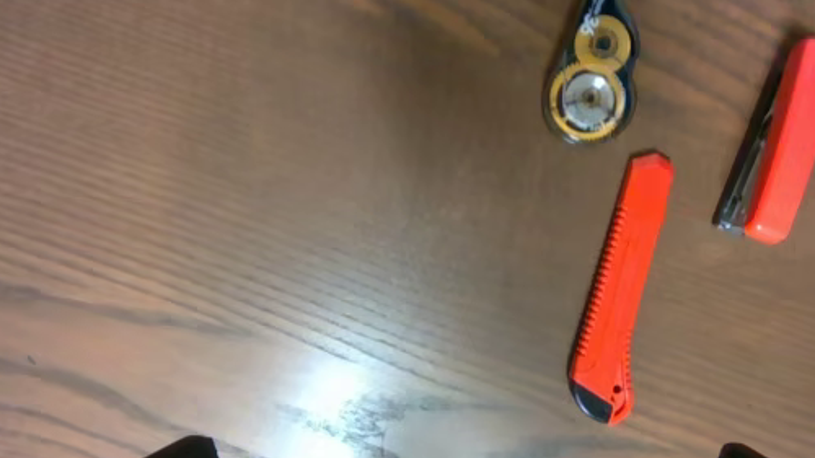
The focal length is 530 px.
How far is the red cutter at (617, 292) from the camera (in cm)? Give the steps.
Physical size ≈ 14.4 cm
Endpoints: (596, 419), (641, 157)
Size in pixels = √((641 − 596)² + (419 − 157)²) = 266 px
Distance from the camera = focal length × physical size / size in pixels = 530 × 14.4 / 266 = 28.7 cm
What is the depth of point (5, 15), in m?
0.26
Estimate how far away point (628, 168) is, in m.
0.28
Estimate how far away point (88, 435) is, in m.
0.29
